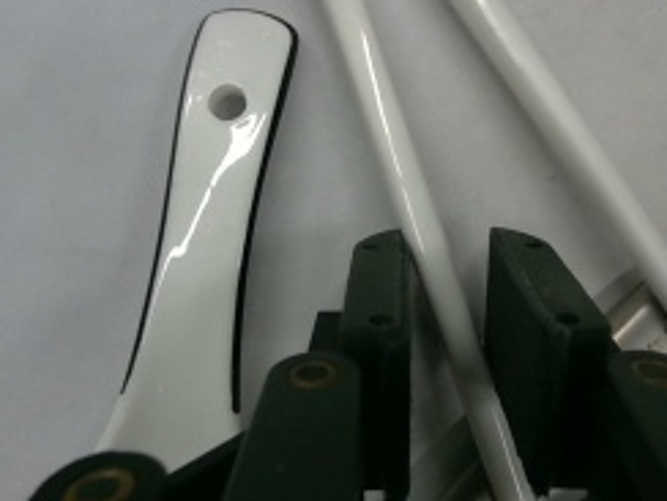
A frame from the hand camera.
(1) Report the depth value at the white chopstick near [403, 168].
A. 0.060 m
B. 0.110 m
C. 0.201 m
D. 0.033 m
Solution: B
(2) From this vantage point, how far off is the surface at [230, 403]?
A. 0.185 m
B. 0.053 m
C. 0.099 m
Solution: C
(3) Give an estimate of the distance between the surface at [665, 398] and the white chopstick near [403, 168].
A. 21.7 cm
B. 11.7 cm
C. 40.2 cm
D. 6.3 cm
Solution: D
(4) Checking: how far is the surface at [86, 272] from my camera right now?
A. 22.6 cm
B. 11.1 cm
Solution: B
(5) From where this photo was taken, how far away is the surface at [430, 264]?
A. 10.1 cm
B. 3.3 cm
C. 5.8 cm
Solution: A
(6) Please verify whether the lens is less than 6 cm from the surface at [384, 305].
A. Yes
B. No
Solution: B
